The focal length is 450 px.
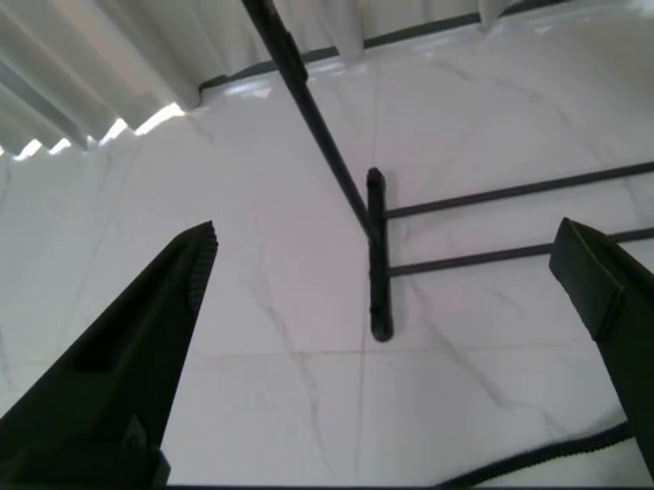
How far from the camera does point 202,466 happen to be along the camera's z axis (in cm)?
84.1

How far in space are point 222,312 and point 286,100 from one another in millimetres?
669

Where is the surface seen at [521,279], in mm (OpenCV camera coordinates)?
(363, 64, 805)

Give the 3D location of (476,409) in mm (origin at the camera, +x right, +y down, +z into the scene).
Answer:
(250, 274, 723)

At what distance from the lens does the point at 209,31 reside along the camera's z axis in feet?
4.356

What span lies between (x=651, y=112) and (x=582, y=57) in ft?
0.753

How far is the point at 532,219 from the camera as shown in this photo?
0.856m

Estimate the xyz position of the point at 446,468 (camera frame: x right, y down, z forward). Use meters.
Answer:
(0.191, 0.358, 0.692)

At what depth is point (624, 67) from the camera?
0.955 m

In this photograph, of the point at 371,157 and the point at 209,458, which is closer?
the point at 209,458

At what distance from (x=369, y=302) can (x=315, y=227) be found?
0.858 feet

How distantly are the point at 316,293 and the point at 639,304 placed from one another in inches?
32.31

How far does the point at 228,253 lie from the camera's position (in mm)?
1087

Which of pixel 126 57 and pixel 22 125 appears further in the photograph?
pixel 22 125

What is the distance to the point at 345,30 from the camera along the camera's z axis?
48.09 inches

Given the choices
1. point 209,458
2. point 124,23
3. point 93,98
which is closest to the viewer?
point 209,458

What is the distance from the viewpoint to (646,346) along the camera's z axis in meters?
0.140

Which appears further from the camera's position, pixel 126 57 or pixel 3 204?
pixel 3 204

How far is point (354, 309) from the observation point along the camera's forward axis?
89.9cm

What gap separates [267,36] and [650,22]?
999 millimetres

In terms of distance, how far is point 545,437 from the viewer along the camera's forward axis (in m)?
0.666

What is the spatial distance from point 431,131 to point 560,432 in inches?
27.72

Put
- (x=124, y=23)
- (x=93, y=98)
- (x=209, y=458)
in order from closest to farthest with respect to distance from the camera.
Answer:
(x=209, y=458) < (x=124, y=23) < (x=93, y=98)
